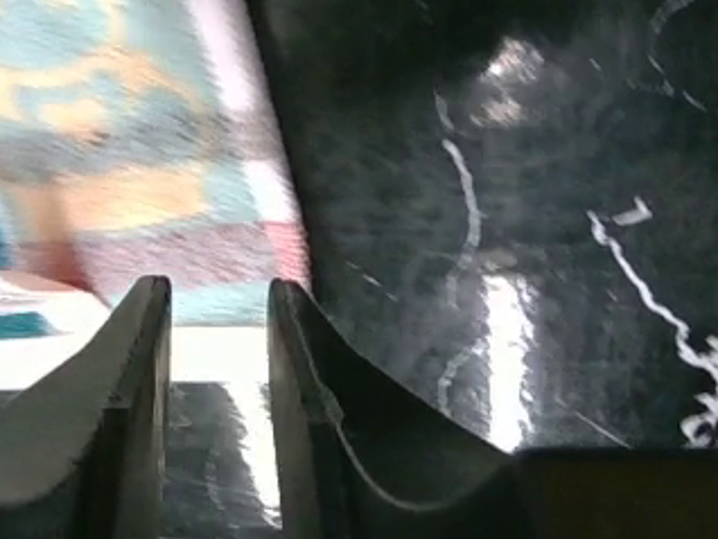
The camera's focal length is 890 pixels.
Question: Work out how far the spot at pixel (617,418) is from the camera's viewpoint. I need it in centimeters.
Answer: 21.3 centimeters

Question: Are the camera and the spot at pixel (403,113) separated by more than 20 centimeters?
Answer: No

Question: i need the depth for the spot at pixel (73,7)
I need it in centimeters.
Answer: 16.0 centimeters

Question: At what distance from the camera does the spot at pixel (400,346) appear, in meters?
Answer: 0.207 meters

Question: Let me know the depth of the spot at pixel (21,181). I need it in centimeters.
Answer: 18.5 centimeters

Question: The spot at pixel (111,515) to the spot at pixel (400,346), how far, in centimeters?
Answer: 12.7 centimeters

